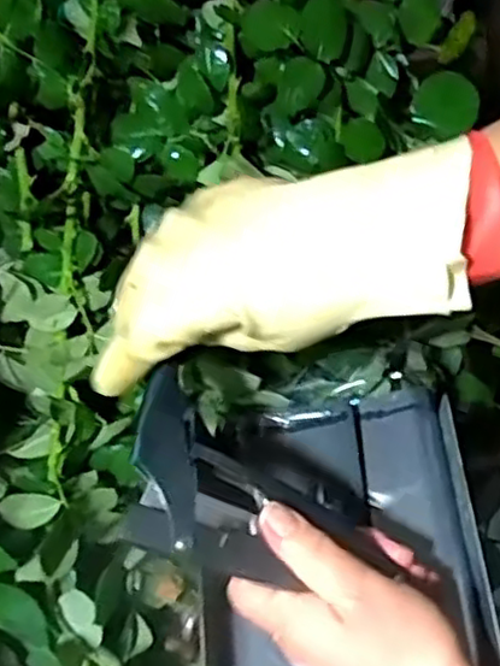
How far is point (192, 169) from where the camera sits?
0.635m

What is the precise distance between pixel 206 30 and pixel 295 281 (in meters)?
0.422

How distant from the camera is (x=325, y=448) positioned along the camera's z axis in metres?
0.487

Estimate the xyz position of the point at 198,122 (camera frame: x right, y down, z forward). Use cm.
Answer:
(-3.9, -17.1, 66.1)

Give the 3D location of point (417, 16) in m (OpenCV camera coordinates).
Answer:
(0.144, -0.269, 0.663)

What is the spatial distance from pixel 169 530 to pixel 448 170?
21.5 cm

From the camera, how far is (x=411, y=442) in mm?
482

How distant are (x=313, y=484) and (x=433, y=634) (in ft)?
0.450

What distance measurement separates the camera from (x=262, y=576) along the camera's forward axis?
38.7 centimetres

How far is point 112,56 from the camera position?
69.3 centimetres

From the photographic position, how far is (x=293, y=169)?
0.634 meters

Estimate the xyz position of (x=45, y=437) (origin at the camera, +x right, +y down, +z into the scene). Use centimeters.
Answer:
(-12.9, 6.8, 53.5)

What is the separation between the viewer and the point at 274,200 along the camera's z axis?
14.63 inches

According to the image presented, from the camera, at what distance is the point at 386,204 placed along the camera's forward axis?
0.355 meters

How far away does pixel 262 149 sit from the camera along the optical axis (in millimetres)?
648

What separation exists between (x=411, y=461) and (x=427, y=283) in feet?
0.520

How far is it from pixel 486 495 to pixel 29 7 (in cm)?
50.0
